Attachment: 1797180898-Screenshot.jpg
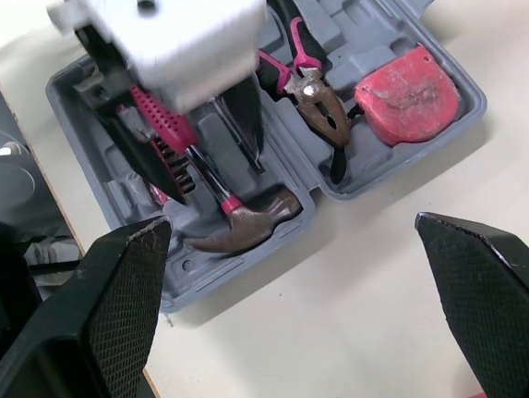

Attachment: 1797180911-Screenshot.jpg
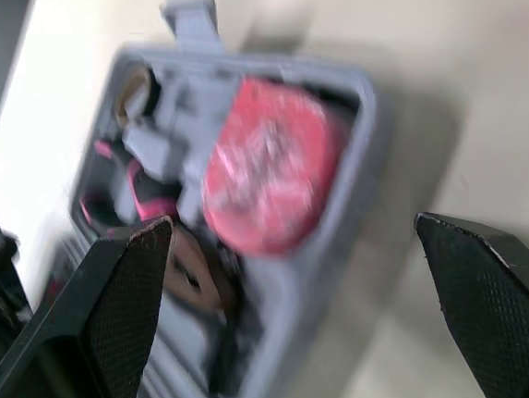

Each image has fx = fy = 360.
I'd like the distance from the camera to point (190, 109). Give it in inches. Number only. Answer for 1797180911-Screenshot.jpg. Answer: 7.0
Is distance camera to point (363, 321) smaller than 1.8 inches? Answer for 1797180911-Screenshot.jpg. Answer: no
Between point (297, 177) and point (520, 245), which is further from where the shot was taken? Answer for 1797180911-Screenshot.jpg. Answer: point (297, 177)
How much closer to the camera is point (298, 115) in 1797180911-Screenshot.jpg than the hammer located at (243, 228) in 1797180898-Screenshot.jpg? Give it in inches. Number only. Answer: 4.5
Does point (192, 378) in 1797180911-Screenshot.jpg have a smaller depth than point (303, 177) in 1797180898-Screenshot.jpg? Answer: yes
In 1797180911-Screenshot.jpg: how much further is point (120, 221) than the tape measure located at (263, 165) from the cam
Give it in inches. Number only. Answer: 3.7
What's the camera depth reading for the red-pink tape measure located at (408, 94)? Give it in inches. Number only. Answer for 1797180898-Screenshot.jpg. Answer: 9.2
